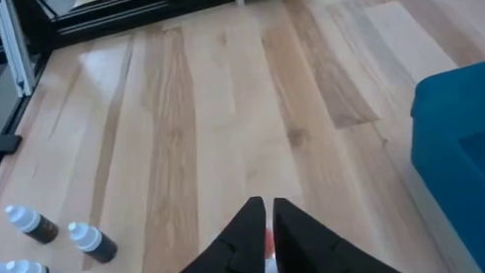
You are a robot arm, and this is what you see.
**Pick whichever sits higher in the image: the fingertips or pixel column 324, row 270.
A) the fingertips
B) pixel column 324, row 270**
A

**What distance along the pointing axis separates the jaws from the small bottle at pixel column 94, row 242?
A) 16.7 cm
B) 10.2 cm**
B

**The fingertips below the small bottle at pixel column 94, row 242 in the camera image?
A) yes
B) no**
B

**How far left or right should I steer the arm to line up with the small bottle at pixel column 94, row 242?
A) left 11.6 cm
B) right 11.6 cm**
A

